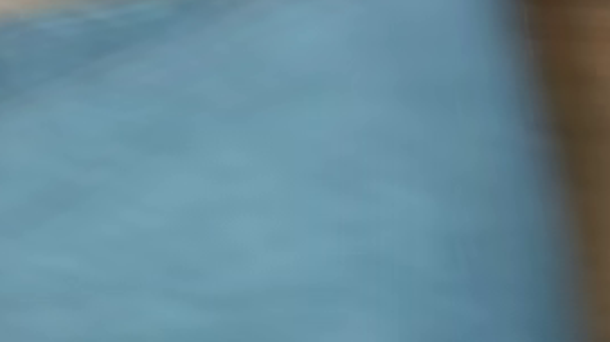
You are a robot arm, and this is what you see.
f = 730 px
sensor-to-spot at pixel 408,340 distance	9.3in
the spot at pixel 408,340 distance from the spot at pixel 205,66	4.5in
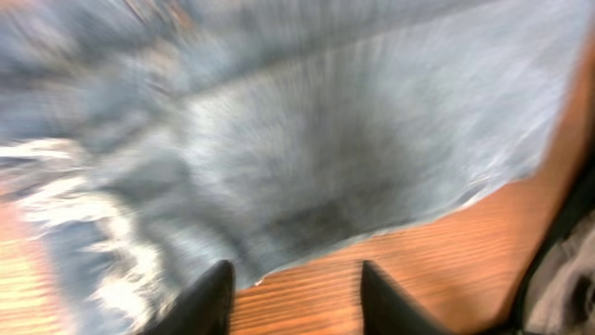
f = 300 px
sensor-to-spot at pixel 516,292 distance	19.4in
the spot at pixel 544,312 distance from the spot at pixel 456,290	7.8in
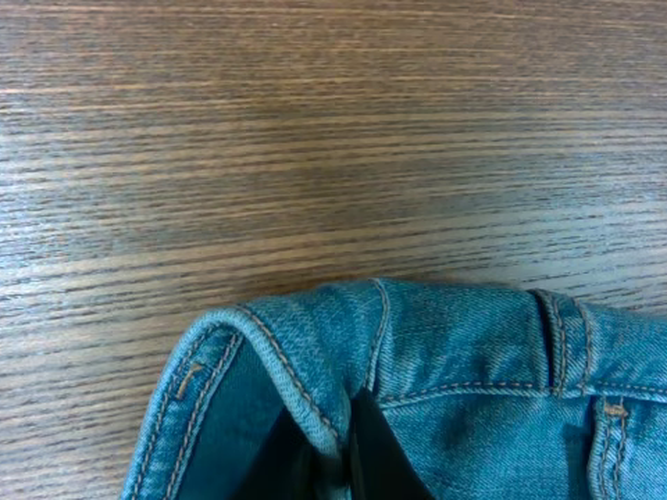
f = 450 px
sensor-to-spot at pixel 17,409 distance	3.6in
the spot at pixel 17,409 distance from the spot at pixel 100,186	1.9in
